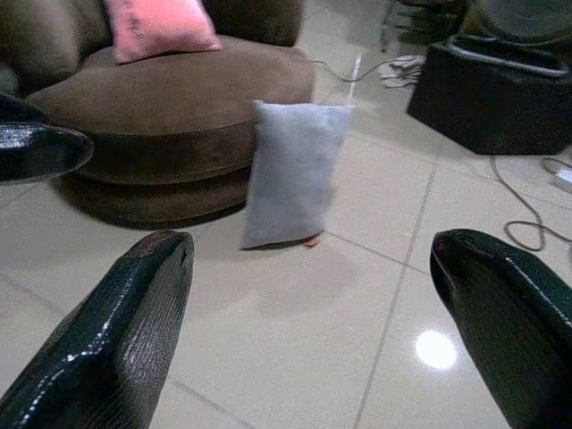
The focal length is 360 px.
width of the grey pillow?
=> 199 mm
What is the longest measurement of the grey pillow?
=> 363 mm
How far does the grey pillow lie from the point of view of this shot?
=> 867 mm
